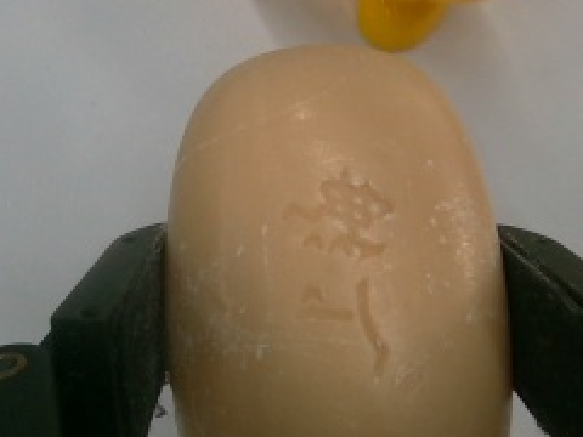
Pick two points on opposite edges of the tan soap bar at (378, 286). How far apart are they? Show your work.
Physical span ~ 5.3 cm
Endpoints: (166, 286), (504, 286)
Span in the image = 504 - 166 = 338 px
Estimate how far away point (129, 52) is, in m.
0.188
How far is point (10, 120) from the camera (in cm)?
17.9
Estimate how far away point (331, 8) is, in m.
0.197
